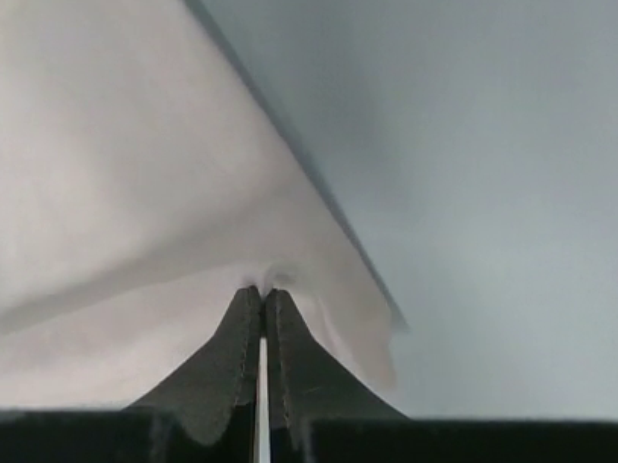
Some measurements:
[INFO] point (81, 239) depth from viewpoint: 0.217 m
[INFO] viewer distance to point (387, 185): 0.189 m
[INFO] estimated depth of point (479, 336): 0.212 m
[INFO] camera-to-point (47, 52) distance: 0.182 m
[INFO] true distance point (81, 239) to point (47, 52): 0.069 m
[INFO] distance point (479, 336) to point (529, 410): 0.041 m
[INFO] distance from camera to point (529, 410): 0.225 m
